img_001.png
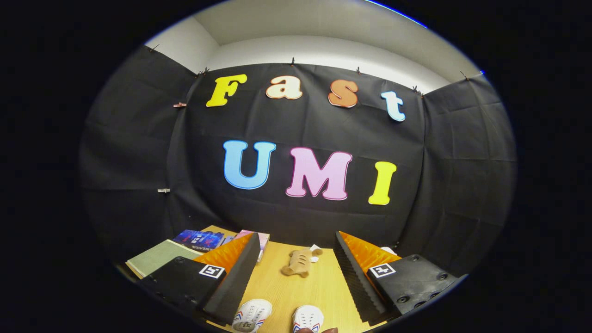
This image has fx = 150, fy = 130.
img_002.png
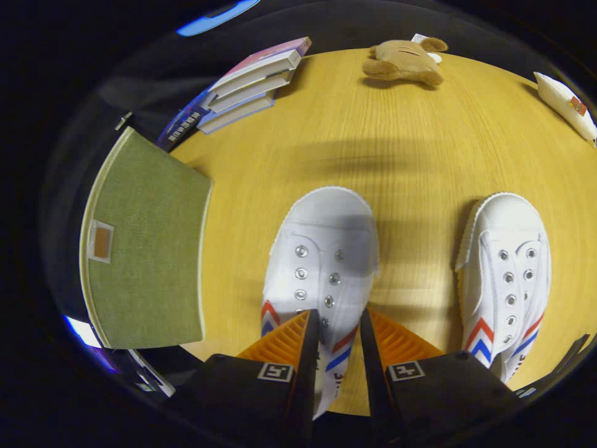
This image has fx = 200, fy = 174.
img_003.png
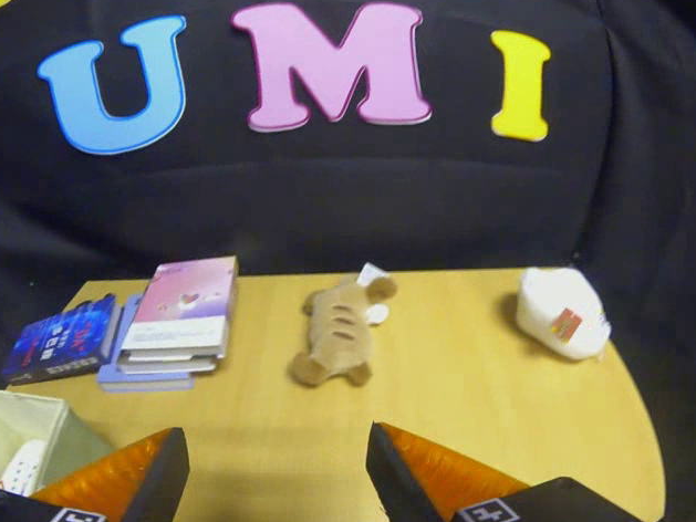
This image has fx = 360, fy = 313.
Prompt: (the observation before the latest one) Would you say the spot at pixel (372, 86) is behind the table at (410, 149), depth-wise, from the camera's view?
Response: yep

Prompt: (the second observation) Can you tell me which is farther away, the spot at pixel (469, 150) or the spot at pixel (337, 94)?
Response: I think the spot at pixel (337, 94).

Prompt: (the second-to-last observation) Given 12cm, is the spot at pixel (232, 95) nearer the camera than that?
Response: nope

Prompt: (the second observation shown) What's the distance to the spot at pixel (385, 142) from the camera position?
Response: Roughly 19.5cm.

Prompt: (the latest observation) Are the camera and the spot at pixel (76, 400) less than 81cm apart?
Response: yep

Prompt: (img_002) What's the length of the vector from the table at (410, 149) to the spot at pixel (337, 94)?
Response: roughly 17.8cm

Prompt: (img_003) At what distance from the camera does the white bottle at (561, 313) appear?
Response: The depth is 49.3cm.

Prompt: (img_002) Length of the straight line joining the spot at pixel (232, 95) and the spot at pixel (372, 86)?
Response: ~24.1cm

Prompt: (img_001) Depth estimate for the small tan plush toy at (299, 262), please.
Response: Maybe 54.0cm.

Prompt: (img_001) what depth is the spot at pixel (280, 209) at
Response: I'd say 88.1cm.

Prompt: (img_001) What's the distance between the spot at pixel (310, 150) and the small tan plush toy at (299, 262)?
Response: Approximately 67.2cm.

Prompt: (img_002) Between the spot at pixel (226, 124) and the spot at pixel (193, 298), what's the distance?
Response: approx 35.9cm

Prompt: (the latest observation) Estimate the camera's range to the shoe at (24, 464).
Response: The camera is 27.7cm from the shoe at (24, 464).

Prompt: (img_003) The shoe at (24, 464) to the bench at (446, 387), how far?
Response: Best guess: 65.6cm.

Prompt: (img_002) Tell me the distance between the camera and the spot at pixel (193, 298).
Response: It's roughly 24.4cm from the lens.

